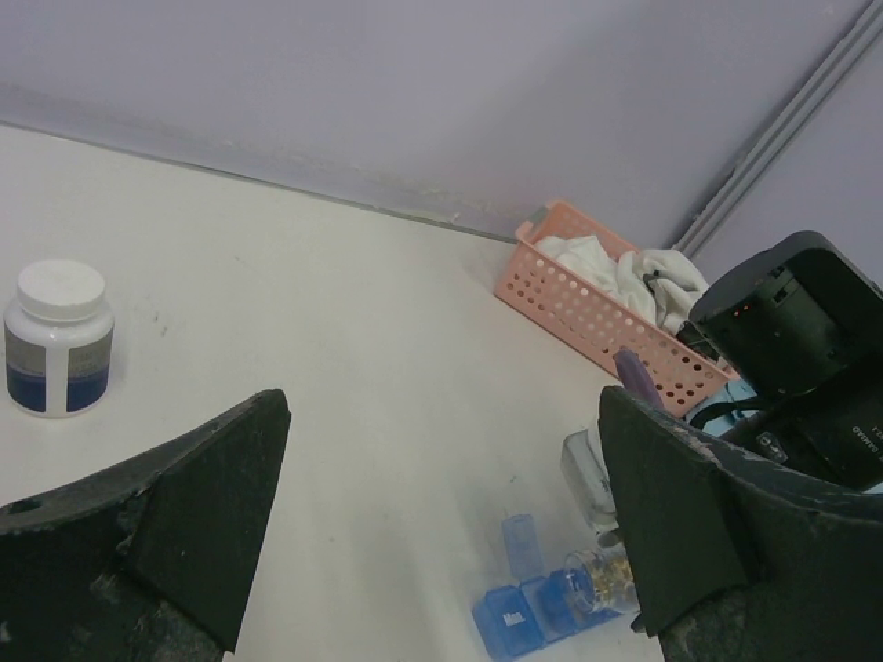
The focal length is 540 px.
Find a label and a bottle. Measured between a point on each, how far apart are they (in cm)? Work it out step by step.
Label: pixel (90, 359), depth ≈ 30.4 cm
Bottle: pixel (60, 317), depth ≈ 28.1 cm
Difference across the image ≈ 2.3 cm
Depth difference = 30.4 - 28.1 = 2.3 cm
Total distance = √(difference across the image² + depth difference²) = √(2.3² + 2.3²) = 3.3 cm
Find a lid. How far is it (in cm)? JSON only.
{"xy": [60, 290], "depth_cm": 28.2}
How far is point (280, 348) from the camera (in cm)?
43.8
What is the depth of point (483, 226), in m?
0.806
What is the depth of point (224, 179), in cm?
58.6
